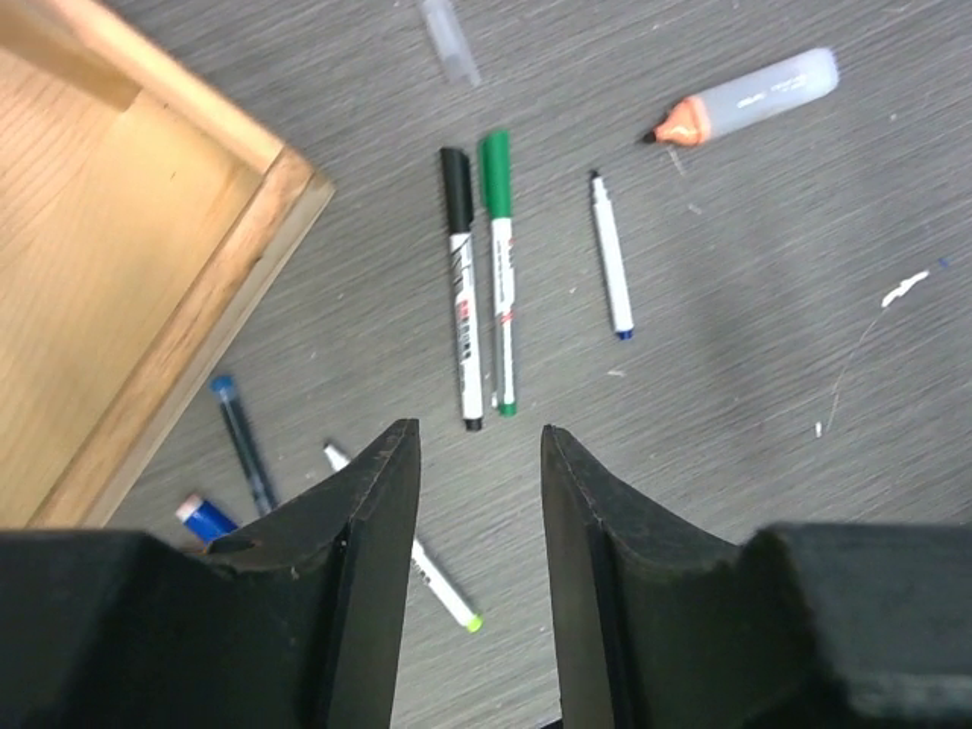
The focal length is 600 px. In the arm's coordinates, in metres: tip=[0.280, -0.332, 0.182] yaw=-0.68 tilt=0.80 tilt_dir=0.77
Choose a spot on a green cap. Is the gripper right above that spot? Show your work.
Green cap: pixel (494, 148)
Going straight down, the gripper lands at: (443, 371)
Gap right in the image ≈ 0.023 m
Gap up in the image ≈ 0.110 m
Image right, in the arm's axes = (cos(yaw), sin(yaw)) = (cos(-0.68), sin(-0.68)) = (0.778, -0.629)
Image up, in the arm's axes = (-sin(yaw), cos(yaw)) = (0.629, 0.778)
Move = gap right * image right + gap up * image up = 0.023 * (0.778, -0.629) + 0.110 * (0.629, 0.778) = (0.087, 0.071) m
Goal = tip + move = (0.280, -0.332) + (0.087, 0.071) = (0.367, -0.261) m
Length of the move = sqrt(0.087^2 + 0.071^2) = 0.112 m
Lined up (within 0.02 m)? 0.112 >= 0.02, so no
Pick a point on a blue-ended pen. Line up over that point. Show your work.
Blue-ended pen: pixel (234, 416)
Going straight down, the gripper lands at: (443, 371)
Gap right in the image ≈ -0.104 m
Gap up in the image ≈ -0.022 m
Image right, in the arm's axes = (cos(yaw), sin(yaw)) = (cos(-0.68), sin(-0.68)) = (0.778, -0.629)
Image up, in the arm's axes = (-sin(yaw), cos(yaw)) = (0.629, 0.778)
Move = gap right * image right + gap up * image up = -0.104 * (0.778, -0.629) + (-0.022) * (0.629, 0.778) = (-0.095, 0.048) m
Goal = tip + move = (0.280, -0.332) + (-0.095, 0.048) = (0.185, -0.284) m
Length of the move = sqrt((-0.095)^2 + 0.048^2) = 0.106 m
Lined up to begin with (within 0.02 m)? 0.106 >= 0.02, so no
